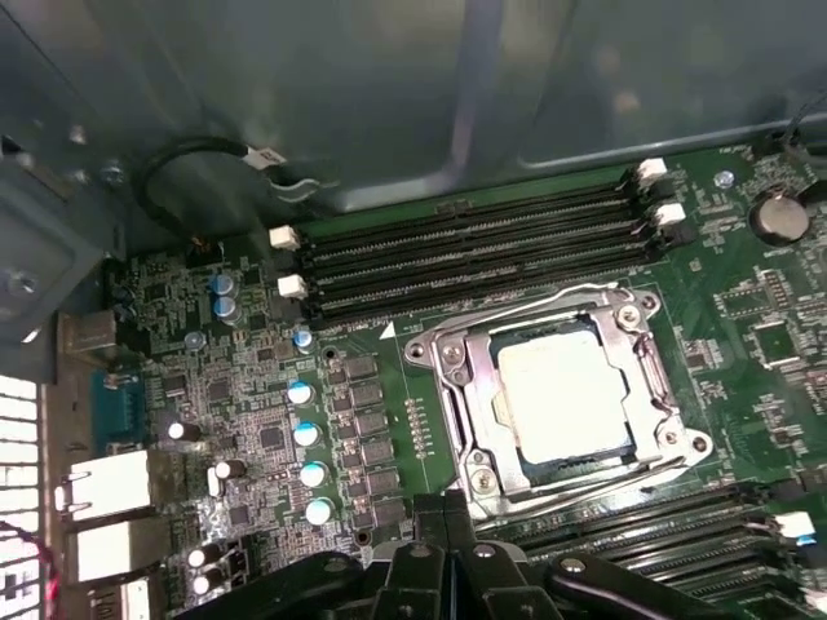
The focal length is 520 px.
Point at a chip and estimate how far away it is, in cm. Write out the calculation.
Location: (366, 394)
Opposite edges: (350, 398), (382, 390)
Span in pixels = √((382 - 350)² + (398 - 390)²) = 33 px
Physical span ≈ 1.2 cm
Depth = focal length × physical span / span in pixels = 520 × 1.2 / 33 = 18.9 cm
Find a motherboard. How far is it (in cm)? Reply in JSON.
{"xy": [598, 341], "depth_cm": 19.2}
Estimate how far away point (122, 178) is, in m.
0.158
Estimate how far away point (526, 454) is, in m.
0.178
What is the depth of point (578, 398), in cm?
18.4
